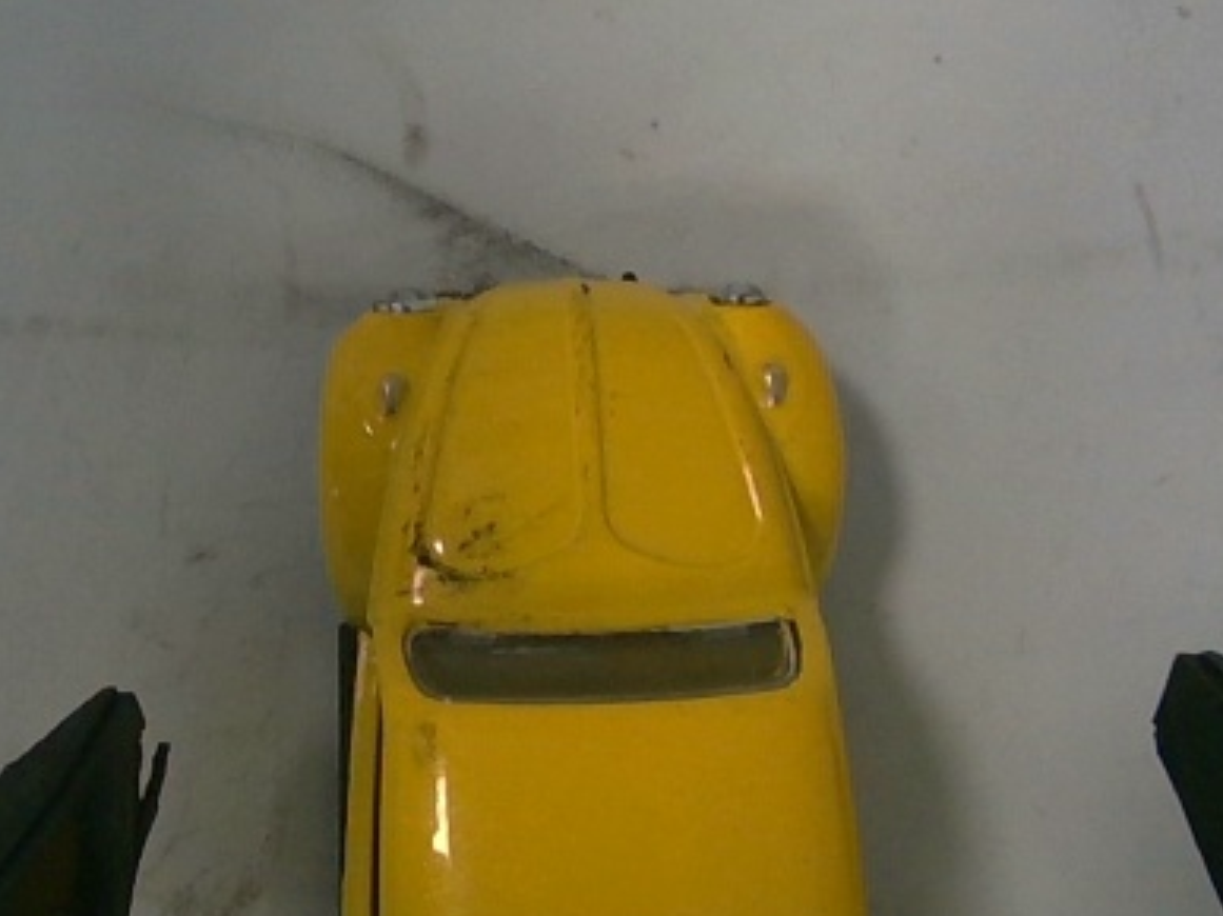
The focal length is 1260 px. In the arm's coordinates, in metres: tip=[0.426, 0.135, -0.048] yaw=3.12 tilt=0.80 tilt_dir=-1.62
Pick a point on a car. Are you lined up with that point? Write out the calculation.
Car: pixel (592, 784)
Where the gripper would land if it went straight down: (599, 698)
Error right in the image ≈ -0.002 m
Error up in the image ≈ -0.006 m
Image right, in the arm's axes = (cos(yaw), sin(yaw)) = (cos(3.12), sin(3.12)) = (-1.000, 0.022)
Image up, in the arm's axes = (-sin(yaw), cos(yaw)) = (-0.022, -1.000)
Move = error right × image right + error up × image up = -0.002 × (-1.000, 0.022) + (-0.006) × (-0.022, -1.000) = (0.002, 0.006) m
Goal = tip + move = (0.426, 0.135) + (0.002, 0.006) = (0.428, 0.141) m
Distance to move = √(0.002² + 0.006²) = 0.006 m
Lined up (within 0.02 m)? 0.006 < 0.02, so yes
